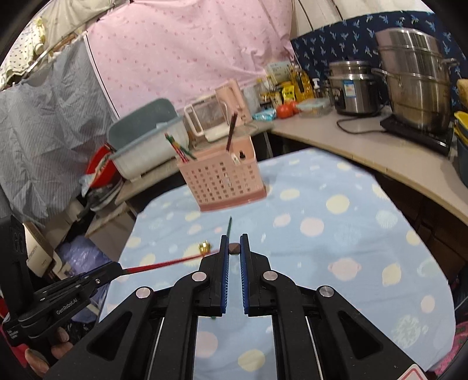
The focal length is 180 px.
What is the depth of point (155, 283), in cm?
32.5
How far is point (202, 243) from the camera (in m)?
0.379
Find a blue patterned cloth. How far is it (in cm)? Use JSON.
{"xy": [325, 224], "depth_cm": 31.1}
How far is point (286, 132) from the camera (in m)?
0.706
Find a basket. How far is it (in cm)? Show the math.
Pixel: (221, 180)
Opposite edges: (188, 186), (258, 165)
Size in pixels = sqrt((258 - 188)^2 + (186 - 165)^2) = 73 px
True size: about 18.4 cm
Depth = focal length * true size / size in pixels = 180 * 18.4 / 73 = 45.4 cm
